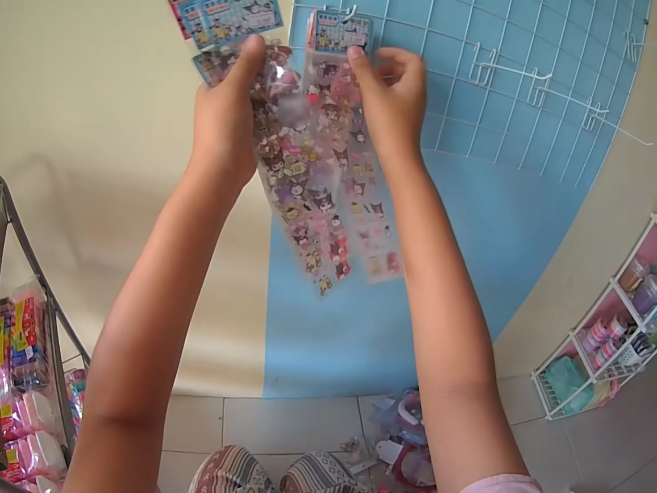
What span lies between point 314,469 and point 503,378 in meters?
0.911

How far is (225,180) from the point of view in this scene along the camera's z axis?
0.820ft

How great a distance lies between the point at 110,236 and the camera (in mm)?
512

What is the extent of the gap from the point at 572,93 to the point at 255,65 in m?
0.539

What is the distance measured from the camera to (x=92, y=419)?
0.214m

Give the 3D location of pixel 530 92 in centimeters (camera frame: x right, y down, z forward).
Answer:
(32.3, -25.4, 45.3)

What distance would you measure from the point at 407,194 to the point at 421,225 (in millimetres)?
31

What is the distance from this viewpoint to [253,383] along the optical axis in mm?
846

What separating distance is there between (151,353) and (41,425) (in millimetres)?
246

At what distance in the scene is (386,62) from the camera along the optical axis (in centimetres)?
34.0

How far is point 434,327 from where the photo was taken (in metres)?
0.312

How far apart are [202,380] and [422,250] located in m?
0.767

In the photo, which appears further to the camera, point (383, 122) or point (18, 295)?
point (18, 295)

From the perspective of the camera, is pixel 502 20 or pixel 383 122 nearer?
pixel 383 122

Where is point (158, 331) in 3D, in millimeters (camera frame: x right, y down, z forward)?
(-128, 62, 237)

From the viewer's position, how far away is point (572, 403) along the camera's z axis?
0.925m

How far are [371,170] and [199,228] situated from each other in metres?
0.178

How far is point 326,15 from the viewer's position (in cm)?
29.2

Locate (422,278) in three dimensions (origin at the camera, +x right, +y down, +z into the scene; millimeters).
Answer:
(88, 28, 317)

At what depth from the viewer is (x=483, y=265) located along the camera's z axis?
2.251 feet
